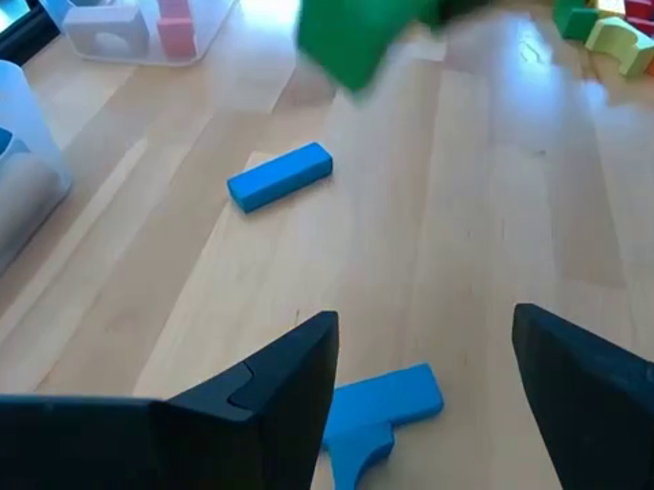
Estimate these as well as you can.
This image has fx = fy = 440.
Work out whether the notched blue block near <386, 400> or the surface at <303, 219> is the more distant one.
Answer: The surface at <303, 219>
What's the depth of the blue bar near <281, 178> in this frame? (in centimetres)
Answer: Roughly 32.1 cm
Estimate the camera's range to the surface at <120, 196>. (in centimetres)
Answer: Roughly 33.1 cm
